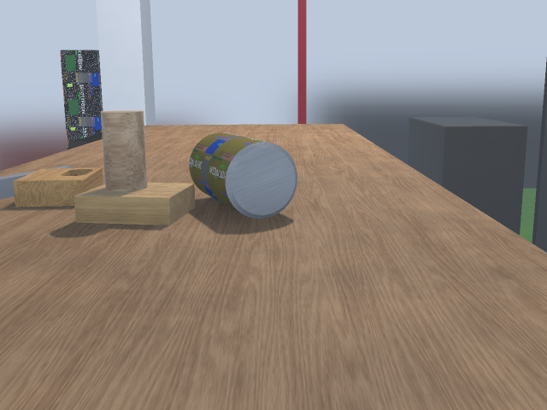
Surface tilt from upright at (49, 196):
0°
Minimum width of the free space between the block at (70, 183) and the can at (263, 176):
10.0 centimetres
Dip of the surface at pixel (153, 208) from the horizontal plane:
90°
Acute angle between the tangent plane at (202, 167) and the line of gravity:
8°
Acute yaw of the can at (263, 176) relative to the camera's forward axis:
23°
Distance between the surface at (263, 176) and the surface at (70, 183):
19.8 centimetres
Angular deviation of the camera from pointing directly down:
79°
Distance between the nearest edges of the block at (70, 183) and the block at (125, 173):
2.7 centimetres
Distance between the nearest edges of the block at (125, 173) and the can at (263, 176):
0.8 centimetres
